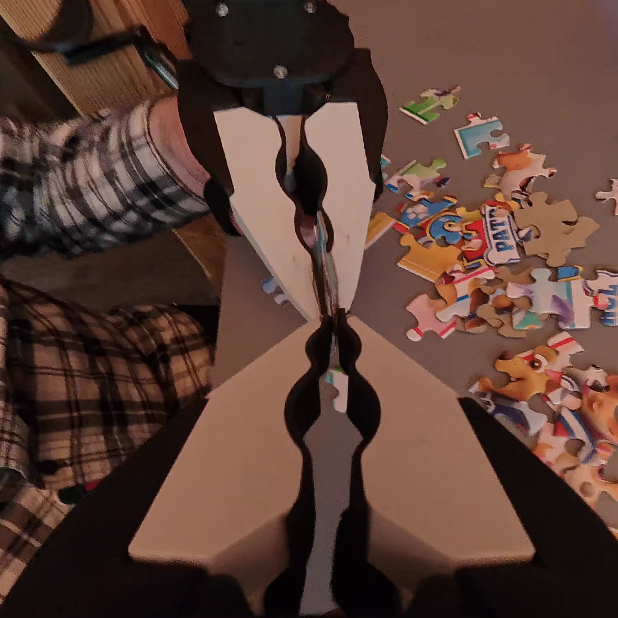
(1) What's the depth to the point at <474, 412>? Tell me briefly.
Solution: The depth is 87 millimeters.
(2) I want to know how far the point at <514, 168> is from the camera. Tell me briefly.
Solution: Roughly 311 millimeters from the viewpoint.
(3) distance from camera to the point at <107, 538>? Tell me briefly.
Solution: Roughly 64 millimeters from the viewpoint.
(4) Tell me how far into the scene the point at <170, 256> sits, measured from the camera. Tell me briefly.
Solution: Roughly 1645 millimeters.
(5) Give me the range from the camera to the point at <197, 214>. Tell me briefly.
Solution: Estimated at 369 millimeters.
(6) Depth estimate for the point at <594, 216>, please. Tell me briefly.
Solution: About 266 millimeters from the camera.
